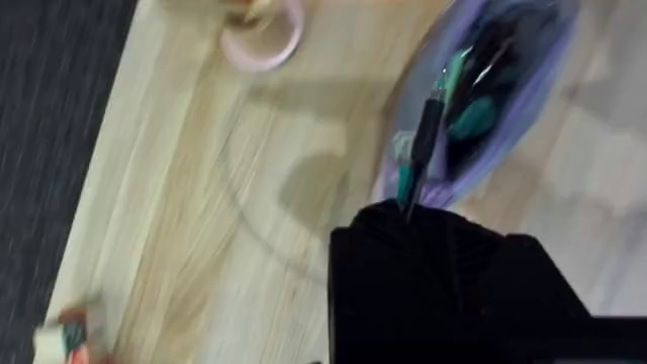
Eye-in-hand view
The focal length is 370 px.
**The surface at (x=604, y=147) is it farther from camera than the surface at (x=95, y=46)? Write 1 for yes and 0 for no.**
0

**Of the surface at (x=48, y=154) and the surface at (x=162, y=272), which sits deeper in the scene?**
the surface at (x=48, y=154)

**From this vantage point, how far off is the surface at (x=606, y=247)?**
14.4 inches

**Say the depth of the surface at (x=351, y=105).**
14.8 inches

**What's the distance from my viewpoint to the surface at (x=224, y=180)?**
15.5 inches

